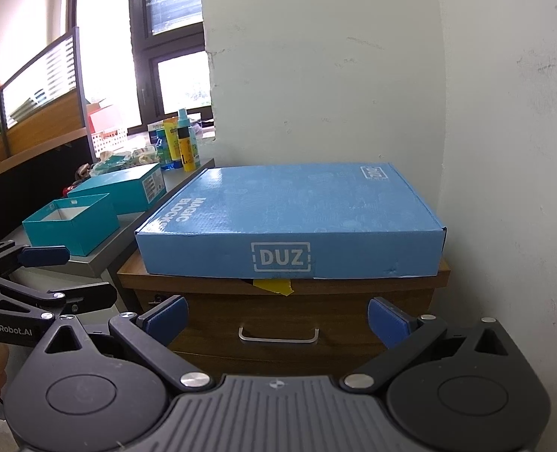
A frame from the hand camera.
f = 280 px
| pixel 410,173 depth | 64.0 cm. |
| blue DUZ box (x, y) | 294,214 |
